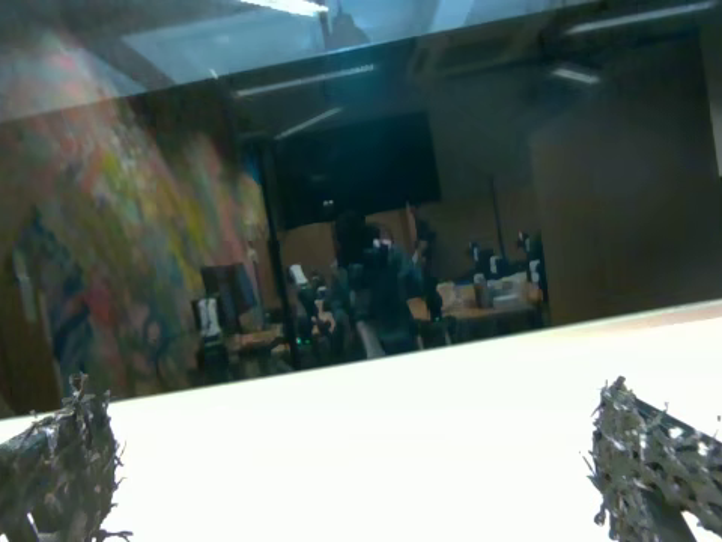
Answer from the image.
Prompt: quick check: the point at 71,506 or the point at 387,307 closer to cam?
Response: point at 71,506

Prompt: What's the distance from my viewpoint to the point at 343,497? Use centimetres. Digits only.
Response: 67.0

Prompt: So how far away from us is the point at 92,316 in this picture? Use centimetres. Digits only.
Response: 73.8

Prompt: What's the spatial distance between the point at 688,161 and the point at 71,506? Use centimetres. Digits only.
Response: 81.1

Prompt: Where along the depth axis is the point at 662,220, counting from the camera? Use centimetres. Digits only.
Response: 69.9

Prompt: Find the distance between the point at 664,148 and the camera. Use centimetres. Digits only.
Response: 69.0

